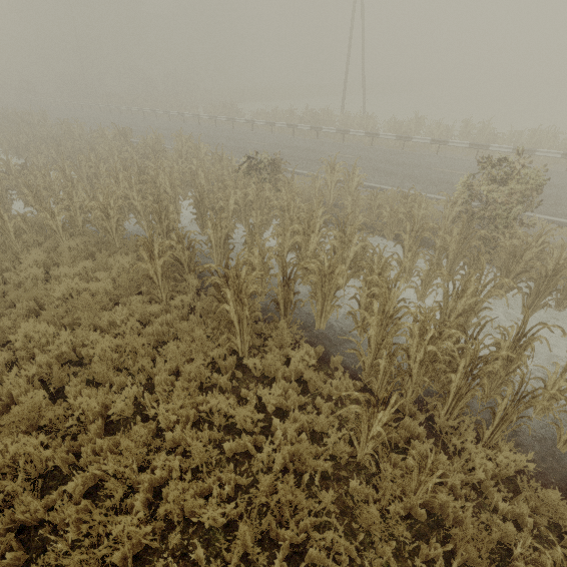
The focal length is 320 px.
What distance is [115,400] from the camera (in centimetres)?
503

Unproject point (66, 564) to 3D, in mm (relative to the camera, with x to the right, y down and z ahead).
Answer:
(-2316, 3001, 3268)

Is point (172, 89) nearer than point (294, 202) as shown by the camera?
No

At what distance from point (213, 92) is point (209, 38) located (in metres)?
15.9

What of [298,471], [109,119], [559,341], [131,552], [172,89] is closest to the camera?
[131,552]

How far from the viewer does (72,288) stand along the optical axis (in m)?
7.94

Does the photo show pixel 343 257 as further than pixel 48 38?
No

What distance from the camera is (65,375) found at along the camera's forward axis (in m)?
5.65

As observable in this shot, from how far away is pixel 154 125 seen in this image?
2683 cm

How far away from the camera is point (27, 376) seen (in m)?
5.61

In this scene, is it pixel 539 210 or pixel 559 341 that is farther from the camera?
pixel 539 210

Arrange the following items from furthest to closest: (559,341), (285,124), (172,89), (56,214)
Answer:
(172,89), (285,124), (56,214), (559,341)

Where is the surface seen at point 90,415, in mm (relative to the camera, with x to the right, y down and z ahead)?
(-3047, 2084, 4908)

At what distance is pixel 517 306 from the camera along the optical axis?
8110 millimetres

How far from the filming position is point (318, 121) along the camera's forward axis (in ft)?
80.1

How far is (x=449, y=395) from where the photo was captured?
4652 millimetres

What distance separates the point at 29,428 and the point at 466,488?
21.1 ft

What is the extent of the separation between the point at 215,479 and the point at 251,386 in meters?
1.64

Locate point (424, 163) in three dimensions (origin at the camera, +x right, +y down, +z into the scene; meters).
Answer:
(7.15, -6.07, 16.75)
